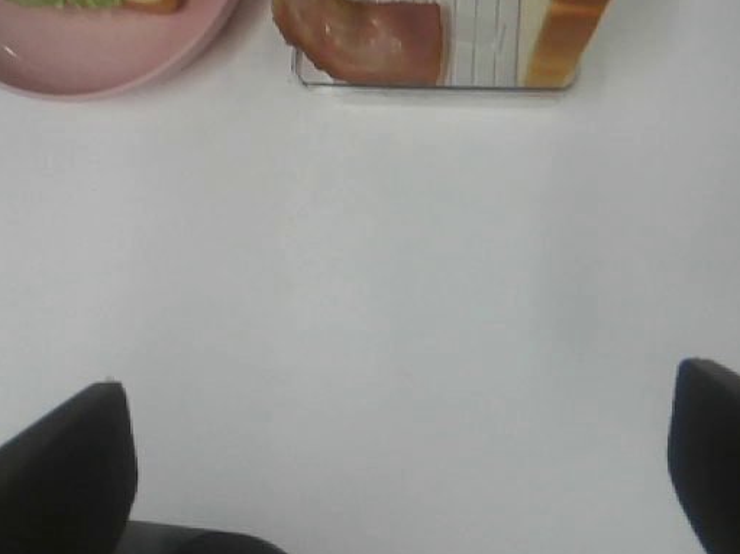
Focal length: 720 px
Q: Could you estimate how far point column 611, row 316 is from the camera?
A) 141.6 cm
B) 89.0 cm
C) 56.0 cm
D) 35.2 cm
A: D
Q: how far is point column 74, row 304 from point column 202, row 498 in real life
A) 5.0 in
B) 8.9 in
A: A
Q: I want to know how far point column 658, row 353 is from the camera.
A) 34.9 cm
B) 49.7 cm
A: A
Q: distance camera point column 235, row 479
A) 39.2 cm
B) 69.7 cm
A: A
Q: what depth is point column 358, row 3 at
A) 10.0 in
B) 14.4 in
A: B
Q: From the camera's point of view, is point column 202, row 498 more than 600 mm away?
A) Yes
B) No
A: B
